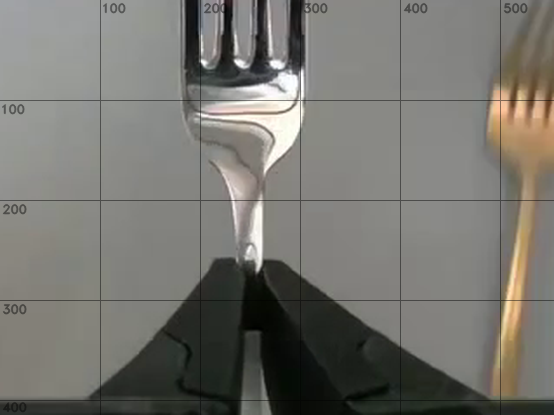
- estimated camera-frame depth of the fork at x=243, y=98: 10.7 centimeters
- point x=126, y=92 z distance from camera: 20.9 centimeters
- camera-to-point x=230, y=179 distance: 10.7 centimeters
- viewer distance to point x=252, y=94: 10.7 centimeters
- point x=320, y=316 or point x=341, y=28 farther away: Point x=341, y=28
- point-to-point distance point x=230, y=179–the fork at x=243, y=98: 1.6 centimeters
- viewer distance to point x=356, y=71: 21.3 centimeters
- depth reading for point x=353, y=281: 20.7 centimeters
